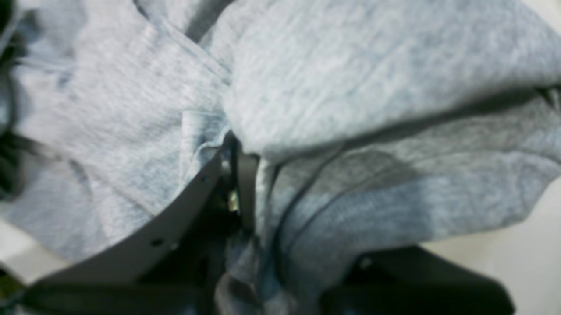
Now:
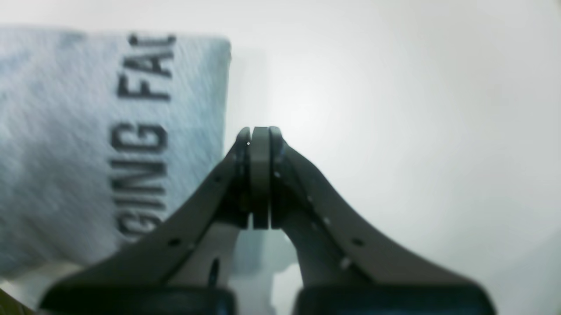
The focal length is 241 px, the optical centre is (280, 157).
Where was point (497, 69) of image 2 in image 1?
out of view
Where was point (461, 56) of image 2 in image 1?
out of view
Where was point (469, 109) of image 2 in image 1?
out of view
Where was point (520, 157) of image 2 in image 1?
out of view
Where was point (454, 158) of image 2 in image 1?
out of view
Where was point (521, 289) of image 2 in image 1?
out of view
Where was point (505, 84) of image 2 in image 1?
out of view
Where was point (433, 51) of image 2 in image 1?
out of view
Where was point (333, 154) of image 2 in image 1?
out of view
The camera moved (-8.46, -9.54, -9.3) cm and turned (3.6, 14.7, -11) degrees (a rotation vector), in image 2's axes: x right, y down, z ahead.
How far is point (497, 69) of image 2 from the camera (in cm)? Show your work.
Same point in image 1: out of view, so can't triangulate
Depth by eye ≈ 21.2 cm
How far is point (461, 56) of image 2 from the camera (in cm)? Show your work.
Same point in image 1: out of view, so can't triangulate
Depth by eye ≈ 21.2 cm
